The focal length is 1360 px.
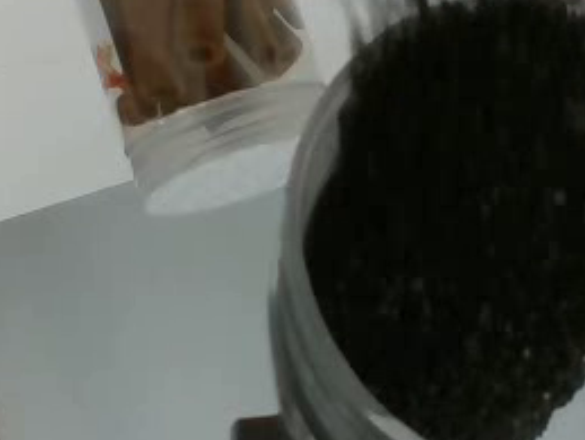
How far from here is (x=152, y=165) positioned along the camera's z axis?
389 mm

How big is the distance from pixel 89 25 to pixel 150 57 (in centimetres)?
2.9

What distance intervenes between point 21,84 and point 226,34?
0.857 feet

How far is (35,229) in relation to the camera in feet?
3.87

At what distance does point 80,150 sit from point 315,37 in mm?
149

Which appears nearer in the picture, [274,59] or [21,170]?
[274,59]

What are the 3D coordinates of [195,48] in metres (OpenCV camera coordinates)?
(-0.027, -0.048, 0.386)

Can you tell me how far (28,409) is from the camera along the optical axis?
3.823ft

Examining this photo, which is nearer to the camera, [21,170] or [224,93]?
[224,93]

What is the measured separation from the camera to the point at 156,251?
1.17 meters

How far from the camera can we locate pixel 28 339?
117.2cm

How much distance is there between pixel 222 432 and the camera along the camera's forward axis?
114.8cm

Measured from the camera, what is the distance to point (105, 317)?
1168 mm

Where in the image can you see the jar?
(549, 298)

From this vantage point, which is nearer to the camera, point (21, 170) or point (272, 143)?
point (272, 143)

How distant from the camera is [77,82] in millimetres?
651

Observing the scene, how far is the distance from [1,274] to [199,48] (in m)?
0.83

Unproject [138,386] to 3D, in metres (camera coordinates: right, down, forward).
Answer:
(-0.131, 0.143, 1.160)
